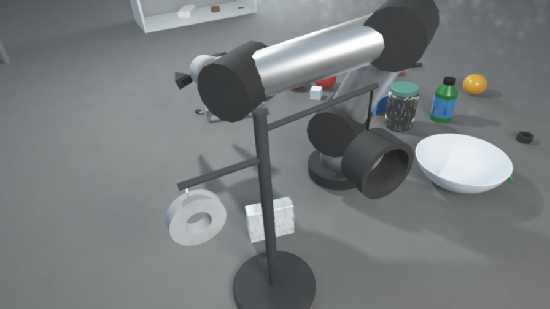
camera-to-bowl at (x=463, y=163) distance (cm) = 85
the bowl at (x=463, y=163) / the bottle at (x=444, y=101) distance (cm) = 21
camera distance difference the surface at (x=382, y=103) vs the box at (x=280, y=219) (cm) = 38
